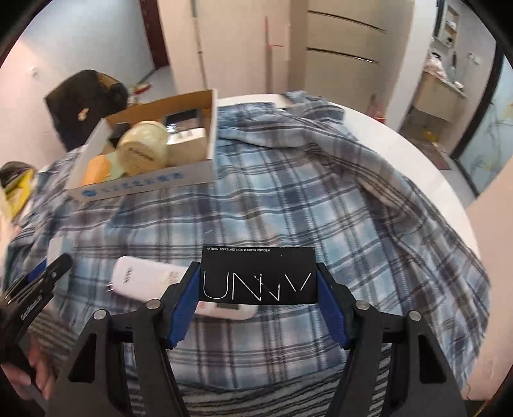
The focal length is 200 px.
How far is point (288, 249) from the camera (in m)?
0.107
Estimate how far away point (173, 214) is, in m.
0.213
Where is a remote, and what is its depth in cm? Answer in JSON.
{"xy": [141, 276], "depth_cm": 15.4}
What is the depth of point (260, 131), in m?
0.268
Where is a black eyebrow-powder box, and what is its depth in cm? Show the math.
Position in the image: (258, 276)
Opposite edges: (259, 246), (259, 305)
Size in the image = 305 - 246 = 59 px
Actual size ≈ 3.2 cm
Distance from the camera = focal length × actual size / size in the image = 200 × 3.2 / 59 = 10.8 cm
